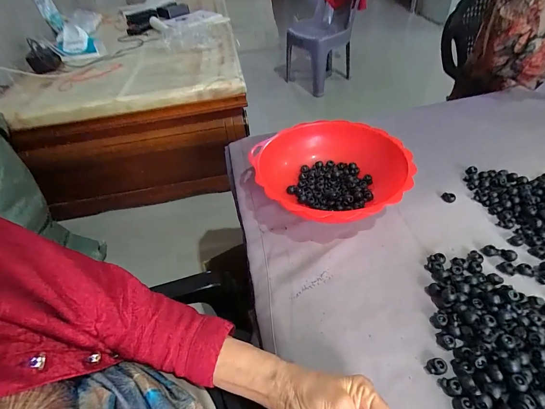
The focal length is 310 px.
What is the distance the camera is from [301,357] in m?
0.348

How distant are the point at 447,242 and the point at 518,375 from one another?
0.188 m

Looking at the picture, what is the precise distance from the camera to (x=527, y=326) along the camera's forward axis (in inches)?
13.25

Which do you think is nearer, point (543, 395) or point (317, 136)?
point (543, 395)

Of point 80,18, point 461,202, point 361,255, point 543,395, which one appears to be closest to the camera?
point 543,395

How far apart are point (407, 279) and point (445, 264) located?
0.189ft

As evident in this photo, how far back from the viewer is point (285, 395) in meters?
0.288

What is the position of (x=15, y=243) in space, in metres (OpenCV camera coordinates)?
(-0.199, 0.030, 0.237)

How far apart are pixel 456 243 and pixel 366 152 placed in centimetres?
20.8

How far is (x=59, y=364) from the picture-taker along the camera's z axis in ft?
0.740

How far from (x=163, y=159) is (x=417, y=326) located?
3.695 ft

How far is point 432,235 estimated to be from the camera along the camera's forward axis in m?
0.462

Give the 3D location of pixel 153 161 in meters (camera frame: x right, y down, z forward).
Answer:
(-0.485, -0.174, 1.252)

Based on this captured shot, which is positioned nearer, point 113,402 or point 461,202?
point 113,402

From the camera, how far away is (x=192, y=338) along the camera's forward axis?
0.324 metres

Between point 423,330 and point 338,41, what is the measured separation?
1.945 m

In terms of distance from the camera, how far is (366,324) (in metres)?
0.368

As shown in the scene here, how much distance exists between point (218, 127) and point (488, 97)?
0.850m

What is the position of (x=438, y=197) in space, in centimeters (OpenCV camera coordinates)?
(27.7, -1.1, 51.3)

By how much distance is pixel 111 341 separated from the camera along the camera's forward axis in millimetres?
309

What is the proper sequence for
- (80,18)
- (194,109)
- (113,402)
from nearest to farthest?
(113,402) → (194,109) → (80,18)

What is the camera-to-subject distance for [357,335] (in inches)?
14.09

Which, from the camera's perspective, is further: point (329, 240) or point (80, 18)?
point (80, 18)
